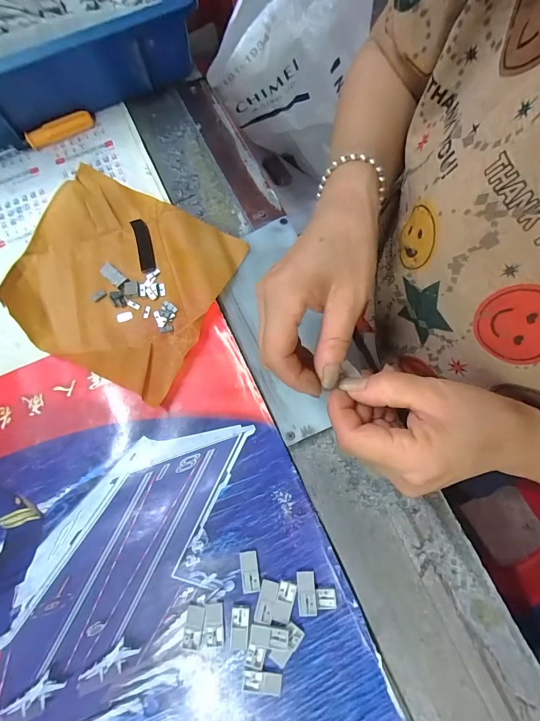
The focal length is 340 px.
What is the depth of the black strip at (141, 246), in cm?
33.8
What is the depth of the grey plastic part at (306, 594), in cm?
26.2
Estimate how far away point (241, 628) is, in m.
0.26
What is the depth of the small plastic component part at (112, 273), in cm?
32.8
